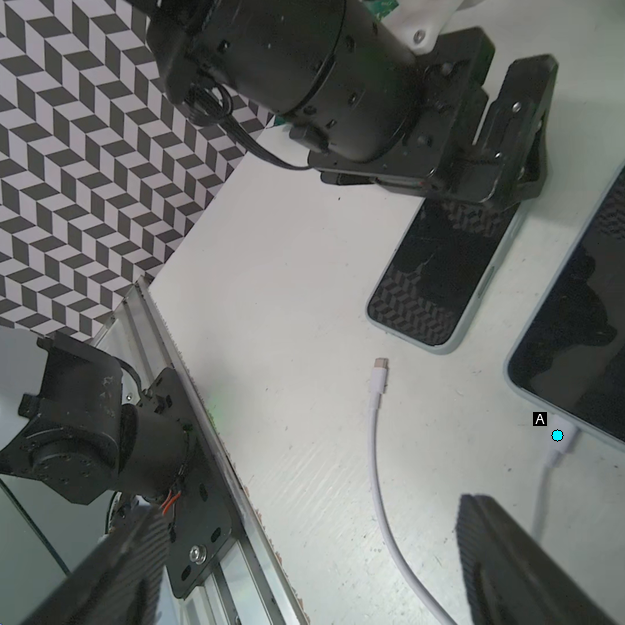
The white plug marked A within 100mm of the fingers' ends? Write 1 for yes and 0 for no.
0
